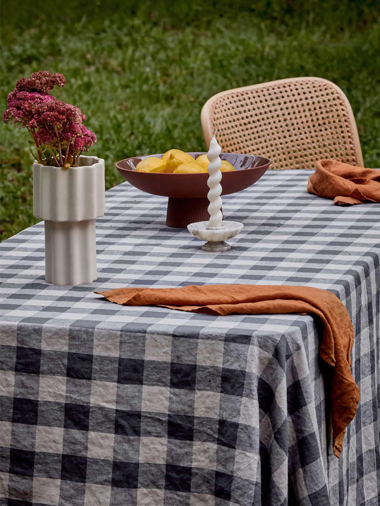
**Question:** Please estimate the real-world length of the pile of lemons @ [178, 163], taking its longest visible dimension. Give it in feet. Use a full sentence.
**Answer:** The length of the pile of lemons @ [178, 163] is about 0.7 feet.

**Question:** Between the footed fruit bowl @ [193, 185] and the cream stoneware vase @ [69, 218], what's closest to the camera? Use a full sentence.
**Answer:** Looking at the footed fruit bowl @ [193, 185] and the cream stoneware vase @ [69, 218], what sits nearer the lens is the cream stoneware vase.

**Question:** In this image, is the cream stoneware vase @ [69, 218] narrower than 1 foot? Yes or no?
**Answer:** yes

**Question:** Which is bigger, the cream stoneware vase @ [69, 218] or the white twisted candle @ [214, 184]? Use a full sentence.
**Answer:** Comparing the real dimensions of the white twisted candle @ [214, 184] and the cream stoneware vase @ [69, 218], the bigger is the cream stoneware vase.

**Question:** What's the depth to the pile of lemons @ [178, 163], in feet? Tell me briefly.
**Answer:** The depth of the pile of lemons @ [178, 163] is 8.8 feet.

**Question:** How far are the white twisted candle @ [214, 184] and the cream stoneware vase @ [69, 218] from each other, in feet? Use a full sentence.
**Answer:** The distance of the white twisted candle @ [214, 184] from the cream stoneware vase @ [69, 218] is about 1.3 feet.

